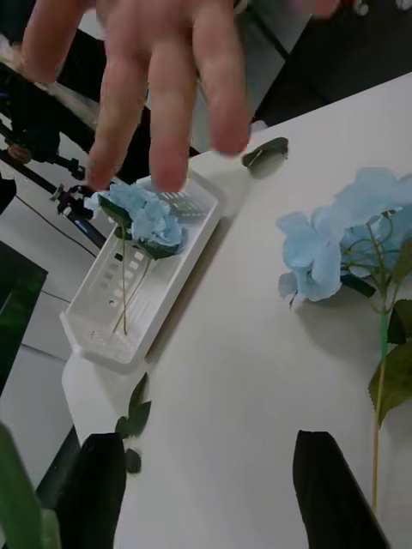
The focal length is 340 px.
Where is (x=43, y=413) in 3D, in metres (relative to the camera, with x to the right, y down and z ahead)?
(-1.045, 0.910, 2.211)

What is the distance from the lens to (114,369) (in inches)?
21.61

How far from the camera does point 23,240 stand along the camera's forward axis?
202.5 cm

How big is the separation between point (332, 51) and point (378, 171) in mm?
2429

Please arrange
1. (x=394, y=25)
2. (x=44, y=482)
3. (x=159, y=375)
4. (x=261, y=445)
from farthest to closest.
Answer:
(x=44, y=482), (x=394, y=25), (x=159, y=375), (x=261, y=445)

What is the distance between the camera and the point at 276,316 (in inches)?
15.88

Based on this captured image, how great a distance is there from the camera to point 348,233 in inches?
10.63

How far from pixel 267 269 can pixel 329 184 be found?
0.457 feet

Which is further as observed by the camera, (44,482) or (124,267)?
(44,482)

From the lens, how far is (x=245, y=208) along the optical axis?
1.918ft

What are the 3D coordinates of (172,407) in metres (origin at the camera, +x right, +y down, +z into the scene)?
(-0.041, 0.187, 0.474)

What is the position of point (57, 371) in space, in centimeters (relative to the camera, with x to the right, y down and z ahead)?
(-95.3, 63.0, 221.5)

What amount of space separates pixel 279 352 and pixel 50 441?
2.427 metres

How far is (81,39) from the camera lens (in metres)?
1.272

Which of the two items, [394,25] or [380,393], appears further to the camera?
[394,25]

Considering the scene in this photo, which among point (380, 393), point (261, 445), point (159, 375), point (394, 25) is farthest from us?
point (394, 25)

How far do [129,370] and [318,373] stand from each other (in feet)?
1.103

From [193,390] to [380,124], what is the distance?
42.2 cm

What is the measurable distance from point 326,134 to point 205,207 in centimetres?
24.7

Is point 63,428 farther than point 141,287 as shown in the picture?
Yes

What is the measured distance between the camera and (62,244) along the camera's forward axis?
6.944 ft

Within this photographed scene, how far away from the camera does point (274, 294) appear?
16.71 inches

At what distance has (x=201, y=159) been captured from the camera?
0.888 meters
